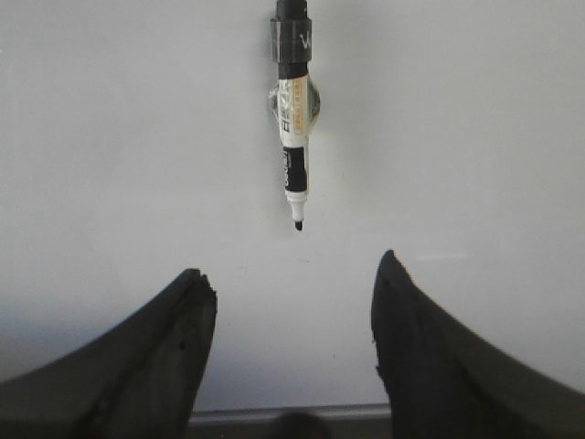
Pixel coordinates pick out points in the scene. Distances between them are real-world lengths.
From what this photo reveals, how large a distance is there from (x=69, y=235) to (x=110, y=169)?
6.3 cm

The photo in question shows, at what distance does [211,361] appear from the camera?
37.2 centimetres

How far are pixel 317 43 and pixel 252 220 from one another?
0.123 meters

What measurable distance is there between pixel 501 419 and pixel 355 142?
22.6cm

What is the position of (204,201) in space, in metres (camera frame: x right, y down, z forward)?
(-0.059, 0.002, 0.299)

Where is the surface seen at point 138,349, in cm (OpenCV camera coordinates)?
(-2.7, 2.6, 7.9)

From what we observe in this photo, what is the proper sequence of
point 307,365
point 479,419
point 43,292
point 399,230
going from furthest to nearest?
point 307,365 → point 43,292 → point 399,230 → point 479,419

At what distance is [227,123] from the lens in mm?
273

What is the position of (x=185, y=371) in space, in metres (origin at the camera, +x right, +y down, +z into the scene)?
(-0.023, 0.037, 0.098)

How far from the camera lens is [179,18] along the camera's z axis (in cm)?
24.4

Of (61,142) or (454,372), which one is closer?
(454,372)

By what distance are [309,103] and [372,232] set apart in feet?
0.358

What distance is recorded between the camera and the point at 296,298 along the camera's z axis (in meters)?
0.338

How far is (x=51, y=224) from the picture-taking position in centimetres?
30.8

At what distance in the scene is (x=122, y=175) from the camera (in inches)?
11.40

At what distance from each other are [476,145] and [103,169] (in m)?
0.235

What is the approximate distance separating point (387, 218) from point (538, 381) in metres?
0.236

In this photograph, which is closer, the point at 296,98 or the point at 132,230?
the point at 296,98

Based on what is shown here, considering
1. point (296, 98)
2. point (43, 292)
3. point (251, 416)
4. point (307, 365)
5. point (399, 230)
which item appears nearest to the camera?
point (296, 98)

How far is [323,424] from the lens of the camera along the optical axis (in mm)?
399

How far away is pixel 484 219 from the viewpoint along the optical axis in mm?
304

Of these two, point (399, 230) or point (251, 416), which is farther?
point (251, 416)

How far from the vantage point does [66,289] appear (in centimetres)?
33.5
